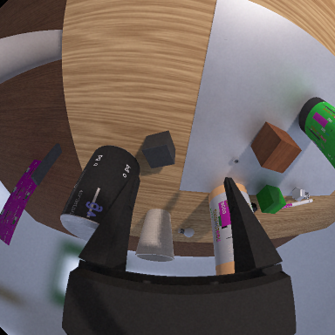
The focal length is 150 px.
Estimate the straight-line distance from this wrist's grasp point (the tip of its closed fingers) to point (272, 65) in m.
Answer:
0.149

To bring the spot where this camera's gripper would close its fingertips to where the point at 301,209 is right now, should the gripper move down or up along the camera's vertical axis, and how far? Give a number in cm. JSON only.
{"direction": "down", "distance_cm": 11.0}

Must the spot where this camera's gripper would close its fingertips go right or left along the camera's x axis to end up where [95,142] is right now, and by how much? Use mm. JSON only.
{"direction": "left", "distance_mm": 111}

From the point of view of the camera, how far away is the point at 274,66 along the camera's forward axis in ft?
0.324

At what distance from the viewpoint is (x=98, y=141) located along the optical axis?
186 millimetres

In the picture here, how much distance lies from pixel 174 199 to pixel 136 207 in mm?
84

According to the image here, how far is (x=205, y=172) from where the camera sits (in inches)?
8.30

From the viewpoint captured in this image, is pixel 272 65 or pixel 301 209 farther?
pixel 301 209

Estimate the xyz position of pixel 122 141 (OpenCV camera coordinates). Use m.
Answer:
(-0.057, -0.033, 0.183)

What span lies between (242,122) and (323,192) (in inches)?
13.64

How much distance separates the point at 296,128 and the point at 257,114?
6.8 centimetres

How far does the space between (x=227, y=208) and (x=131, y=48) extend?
225 millimetres

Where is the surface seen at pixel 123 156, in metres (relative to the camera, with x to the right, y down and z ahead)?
(-0.054, -0.013, 0.178)

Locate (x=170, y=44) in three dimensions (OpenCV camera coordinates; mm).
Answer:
(0, -109, 104)

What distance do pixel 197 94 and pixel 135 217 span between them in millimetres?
289

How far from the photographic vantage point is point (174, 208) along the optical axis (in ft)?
0.941

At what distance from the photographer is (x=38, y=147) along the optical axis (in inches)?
54.57

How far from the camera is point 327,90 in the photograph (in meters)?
0.091

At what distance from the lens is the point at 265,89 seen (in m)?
0.118

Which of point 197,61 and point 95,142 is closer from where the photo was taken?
point 197,61

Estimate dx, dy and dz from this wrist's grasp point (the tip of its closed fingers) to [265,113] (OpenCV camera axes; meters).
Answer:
(0.097, -0.072, 0.000)

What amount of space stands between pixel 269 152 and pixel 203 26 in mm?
140

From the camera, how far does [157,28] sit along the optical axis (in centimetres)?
9.3

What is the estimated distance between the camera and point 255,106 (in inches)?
5.28

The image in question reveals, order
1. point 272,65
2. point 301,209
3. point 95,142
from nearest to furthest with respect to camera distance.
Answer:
1. point 272,65
2. point 95,142
3. point 301,209

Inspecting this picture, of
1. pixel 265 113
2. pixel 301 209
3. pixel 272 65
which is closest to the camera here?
pixel 272 65
